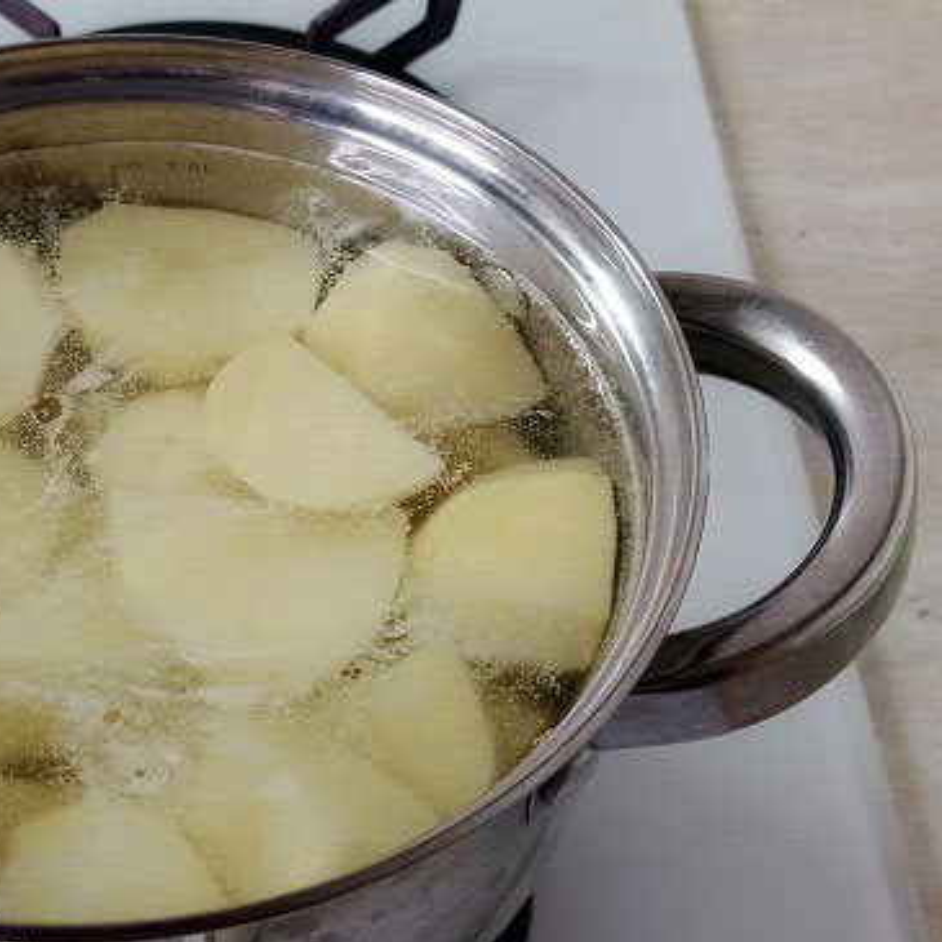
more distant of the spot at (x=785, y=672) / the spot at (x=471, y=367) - The spot at (x=471, y=367).
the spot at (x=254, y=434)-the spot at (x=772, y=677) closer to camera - The spot at (x=772, y=677).
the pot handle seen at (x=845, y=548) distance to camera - 467 mm.
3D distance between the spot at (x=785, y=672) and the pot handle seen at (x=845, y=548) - 24 mm.
